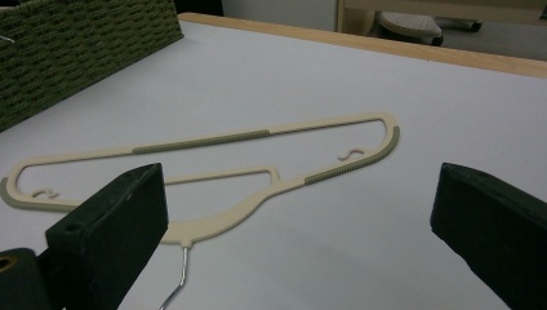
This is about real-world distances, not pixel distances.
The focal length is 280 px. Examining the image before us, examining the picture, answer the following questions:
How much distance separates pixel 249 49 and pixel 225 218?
32.4cm

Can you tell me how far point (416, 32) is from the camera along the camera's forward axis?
1640 millimetres

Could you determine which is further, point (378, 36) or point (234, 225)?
point (378, 36)

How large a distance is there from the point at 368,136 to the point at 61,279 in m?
0.269

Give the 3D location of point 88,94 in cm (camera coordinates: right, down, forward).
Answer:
(-26.9, -8.7, 40.5)

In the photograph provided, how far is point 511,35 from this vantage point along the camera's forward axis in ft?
5.464

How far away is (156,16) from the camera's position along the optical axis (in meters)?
0.475

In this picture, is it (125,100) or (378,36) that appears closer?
(125,100)

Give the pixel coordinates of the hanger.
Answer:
(199, 142)

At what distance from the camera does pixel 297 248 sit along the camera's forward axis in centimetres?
20.5

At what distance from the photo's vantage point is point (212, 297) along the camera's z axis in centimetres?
18.6

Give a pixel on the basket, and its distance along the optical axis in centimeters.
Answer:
[83, 39], 39.5 centimeters

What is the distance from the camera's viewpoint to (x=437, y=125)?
285 mm

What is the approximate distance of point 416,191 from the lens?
0.229m

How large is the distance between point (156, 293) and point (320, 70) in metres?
0.325

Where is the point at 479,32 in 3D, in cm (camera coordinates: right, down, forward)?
(127.8, -75.4, 172.4)

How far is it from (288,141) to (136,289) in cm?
18.3

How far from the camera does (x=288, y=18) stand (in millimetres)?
1592

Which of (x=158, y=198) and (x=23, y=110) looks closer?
(x=158, y=198)
